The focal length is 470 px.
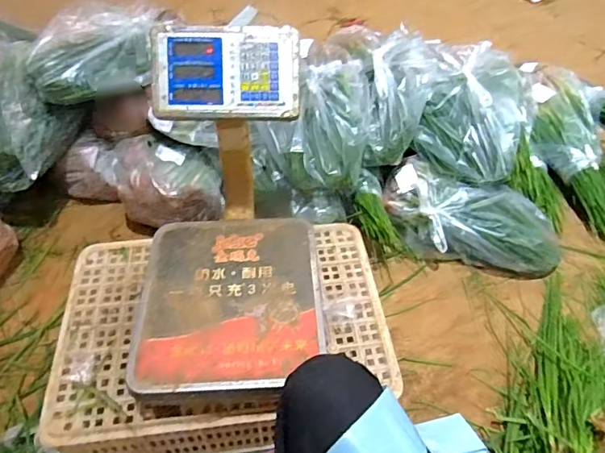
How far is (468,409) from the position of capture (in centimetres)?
93.1

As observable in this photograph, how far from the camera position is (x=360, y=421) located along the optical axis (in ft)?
1.58

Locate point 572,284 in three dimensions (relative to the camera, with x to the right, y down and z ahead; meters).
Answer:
(0.640, 0.137, 1.118)

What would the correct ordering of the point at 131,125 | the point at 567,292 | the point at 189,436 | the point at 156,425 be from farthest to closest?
the point at 131,125, the point at 567,292, the point at 189,436, the point at 156,425

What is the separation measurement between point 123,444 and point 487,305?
80.7 cm

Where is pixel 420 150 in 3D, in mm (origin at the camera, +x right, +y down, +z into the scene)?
(300, -194, 1197)

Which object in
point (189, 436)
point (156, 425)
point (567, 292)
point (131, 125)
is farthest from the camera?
point (131, 125)

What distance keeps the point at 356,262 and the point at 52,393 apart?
0.58 m

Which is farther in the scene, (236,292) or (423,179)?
(423,179)

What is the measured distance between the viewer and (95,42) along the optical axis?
1.10 metres

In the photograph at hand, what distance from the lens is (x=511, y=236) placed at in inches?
43.28

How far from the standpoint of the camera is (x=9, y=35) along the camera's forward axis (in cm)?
124.6

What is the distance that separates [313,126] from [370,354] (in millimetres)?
523

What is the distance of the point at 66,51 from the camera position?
108.2 centimetres

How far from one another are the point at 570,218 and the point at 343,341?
2.599 ft

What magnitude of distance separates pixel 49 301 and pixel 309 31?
152.5 centimetres

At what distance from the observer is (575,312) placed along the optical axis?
1.07 m

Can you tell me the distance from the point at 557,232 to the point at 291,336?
837 mm

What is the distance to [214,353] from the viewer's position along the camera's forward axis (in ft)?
2.33

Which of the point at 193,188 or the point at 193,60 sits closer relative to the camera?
the point at 193,60

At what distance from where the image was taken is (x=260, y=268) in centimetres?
81.9

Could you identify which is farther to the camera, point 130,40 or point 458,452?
point 130,40

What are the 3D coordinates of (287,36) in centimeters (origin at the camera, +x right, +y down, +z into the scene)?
(-2.4, -31.0, 77.0)
